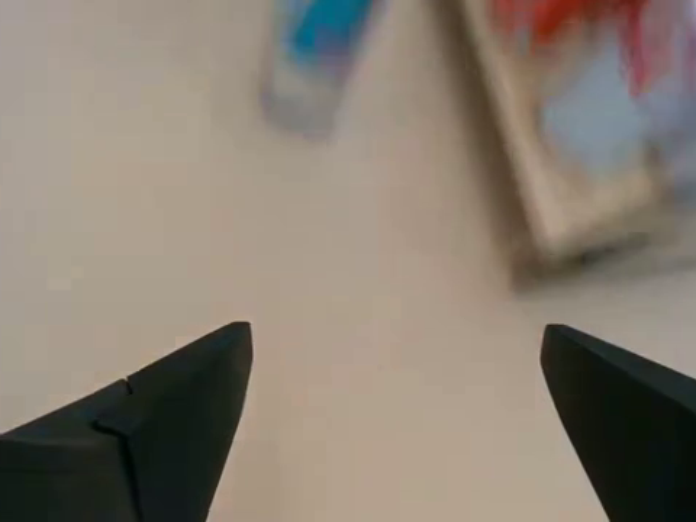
Checking: how far is pixel (274, 338) from my camera right now?
10.5 inches.
Checking: how far is pixel (99, 184) from my camera right now?
10.5 inches.
Checking: how far is pixel (625, 469) from my camera right now?
3.0 inches.
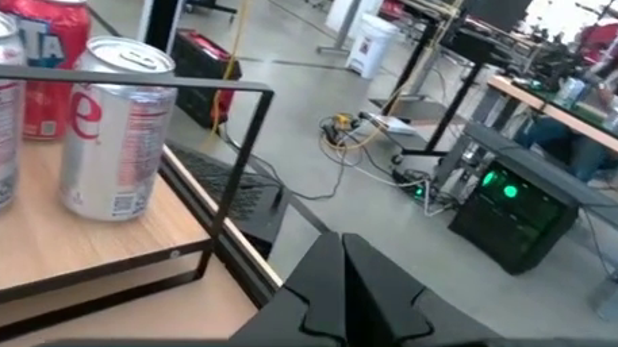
Checking: how far is pixel (409, 185) from my camera right now?
120.1 inches.
Checking: how far is pixel (290, 154) from my camera right now?
112.0 inches.
Checking: how far is pixel (283, 73) from my camera right now?
167.9 inches.
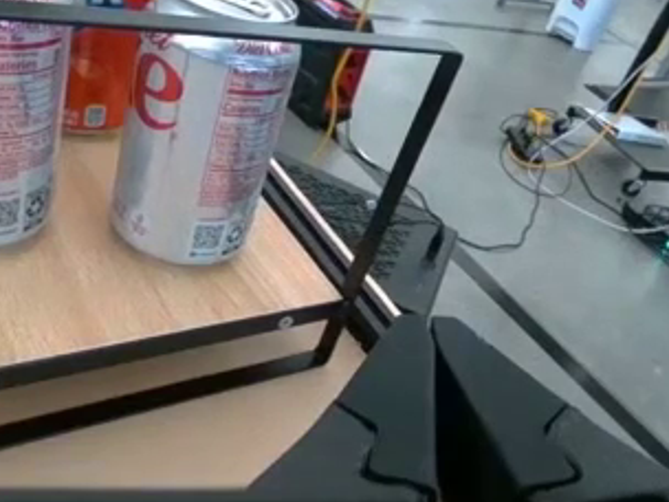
Checking: how far is pixel (564, 108) from my camera right now?
149.9 inches.
Checking: how far is pixel (573, 221) from my camera right now?
110.9 inches.
Checking: how far is pixel (304, 404) from my camera right now?
14.1 inches.
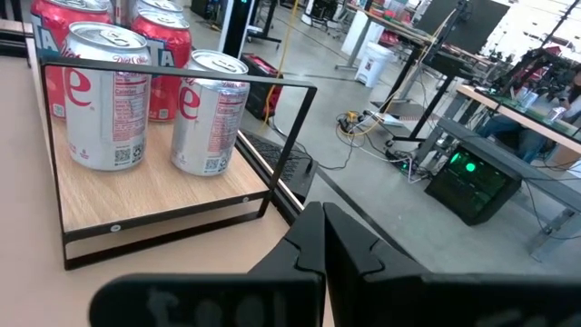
Checking: how far is pixel (13, 30) from my camera right now?
21.0 inches.
Checking: how far is pixel (438, 167) from my camera right now?
112.6 inches.
Checking: how far is pixel (85, 14) from my camera right now?
10.8 inches.
